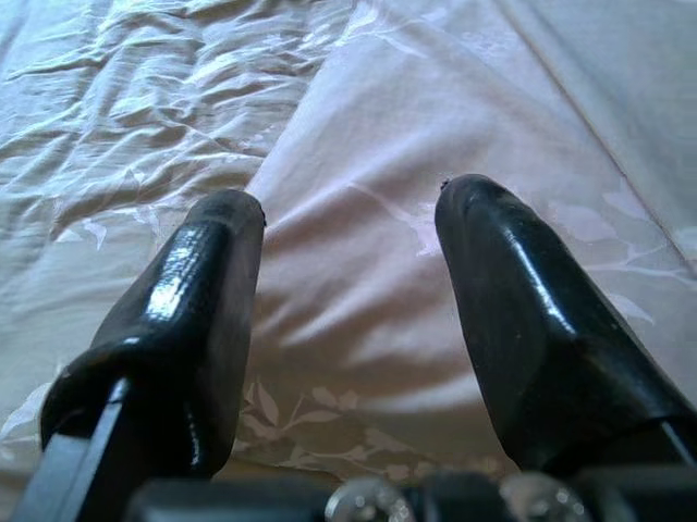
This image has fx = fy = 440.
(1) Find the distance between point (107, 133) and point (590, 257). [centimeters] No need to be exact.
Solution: Measured in 3D, the distance from point (107, 133) to point (590, 257) is 51 centimeters.
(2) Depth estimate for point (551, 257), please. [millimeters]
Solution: In camera coordinates, point (551, 257) has a depth of 64 millimeters.
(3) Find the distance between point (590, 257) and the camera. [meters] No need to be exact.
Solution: Relative to the camera, point (590, 257) sits at a depth of 0.21 meters.
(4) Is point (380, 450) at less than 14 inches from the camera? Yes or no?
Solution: Yes
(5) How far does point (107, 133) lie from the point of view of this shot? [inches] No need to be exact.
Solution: In this image, the depth of point (107, 133) is roughly 20 inches.
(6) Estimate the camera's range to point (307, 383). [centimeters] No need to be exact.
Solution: Relative to the camera, point (307, 383) sits at a depth of 25 centimeters.
